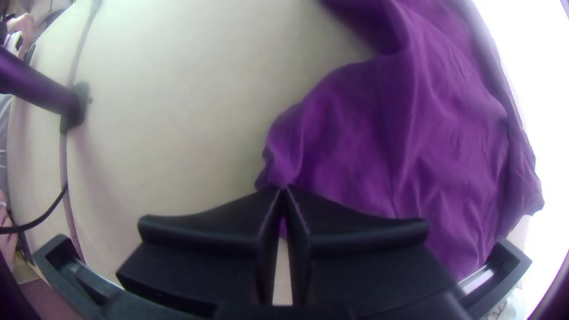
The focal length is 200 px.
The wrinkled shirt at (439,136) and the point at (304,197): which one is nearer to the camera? The point at (304,197) is in front.
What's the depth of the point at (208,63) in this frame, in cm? The point at (208,63) sits about 13.9 centimeters away.
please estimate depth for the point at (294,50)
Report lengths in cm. 14.7 centimeters or so.
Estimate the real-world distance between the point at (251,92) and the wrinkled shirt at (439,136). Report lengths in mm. About 158 millimeters.
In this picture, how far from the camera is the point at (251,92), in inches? Roughly 5.4 inches from the viewpoint.
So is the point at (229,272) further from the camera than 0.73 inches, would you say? yes
